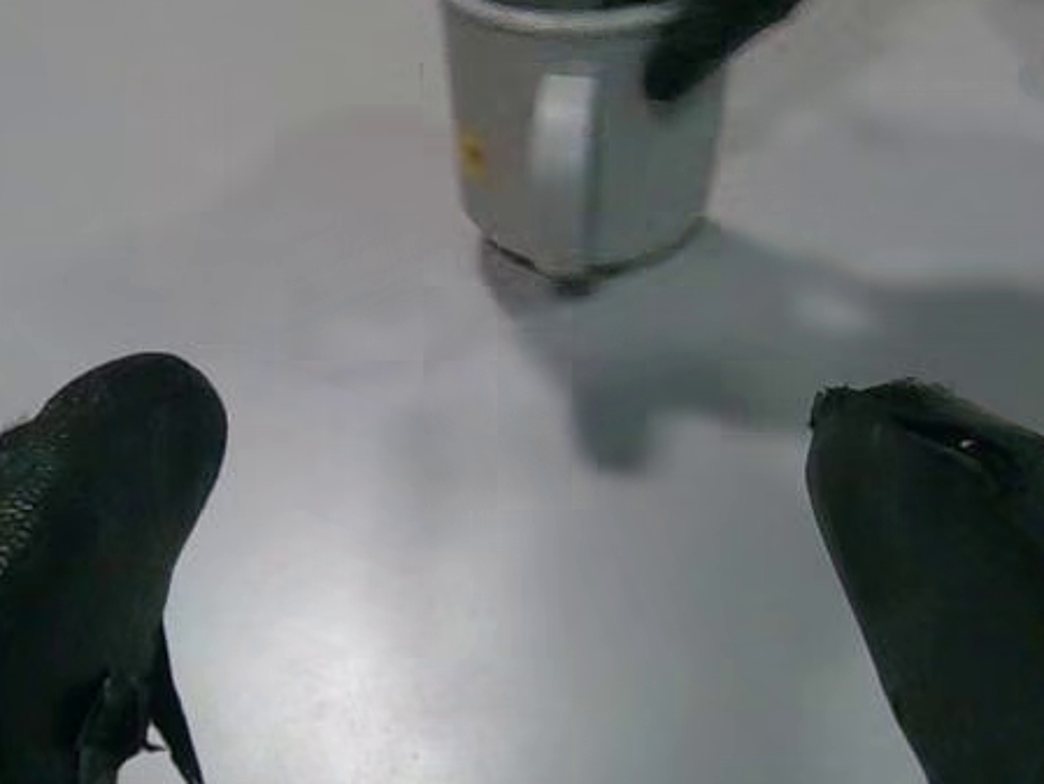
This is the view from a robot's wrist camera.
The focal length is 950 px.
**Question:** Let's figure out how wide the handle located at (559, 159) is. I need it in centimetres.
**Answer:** 1.7 cm

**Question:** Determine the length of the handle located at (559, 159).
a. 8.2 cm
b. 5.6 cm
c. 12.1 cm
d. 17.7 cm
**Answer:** b.

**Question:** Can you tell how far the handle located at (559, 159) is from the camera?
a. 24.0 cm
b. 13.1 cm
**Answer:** a.

